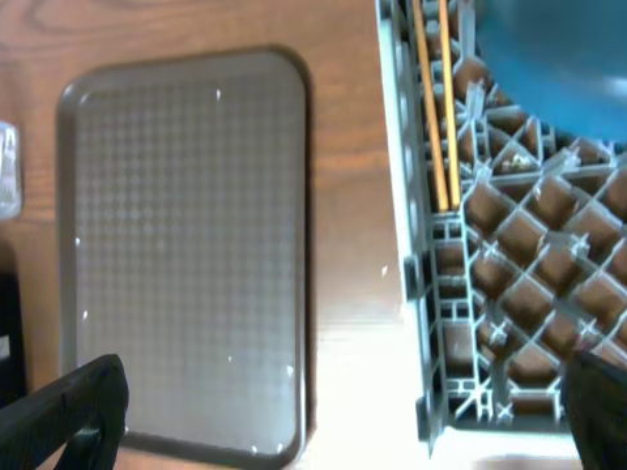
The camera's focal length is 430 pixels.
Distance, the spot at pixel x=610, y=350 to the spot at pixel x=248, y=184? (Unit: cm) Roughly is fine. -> 34 cm or so.
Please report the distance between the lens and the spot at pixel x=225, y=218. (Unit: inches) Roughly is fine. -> Depth: 17 in.
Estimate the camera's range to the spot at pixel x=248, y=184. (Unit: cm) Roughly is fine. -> I'd say 43 cm.
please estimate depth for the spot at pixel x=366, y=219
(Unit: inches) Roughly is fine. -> Roughly 15 in from the viewpoint.
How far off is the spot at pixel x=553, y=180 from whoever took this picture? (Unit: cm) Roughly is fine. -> Its depth is about 32 cm.
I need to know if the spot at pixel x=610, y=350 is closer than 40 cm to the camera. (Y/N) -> Y
